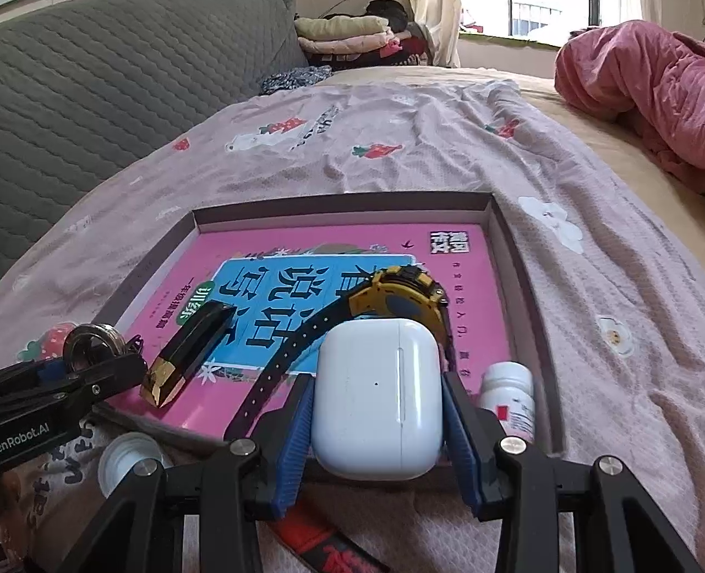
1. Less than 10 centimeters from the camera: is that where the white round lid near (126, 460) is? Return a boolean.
false
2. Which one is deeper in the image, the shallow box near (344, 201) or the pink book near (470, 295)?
the shallow box
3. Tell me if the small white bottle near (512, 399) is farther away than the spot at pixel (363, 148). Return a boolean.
false
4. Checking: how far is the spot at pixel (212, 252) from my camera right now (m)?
0.307 meters
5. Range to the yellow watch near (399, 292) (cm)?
17.9 centimeters
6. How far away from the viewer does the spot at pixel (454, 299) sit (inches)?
8.5 inches
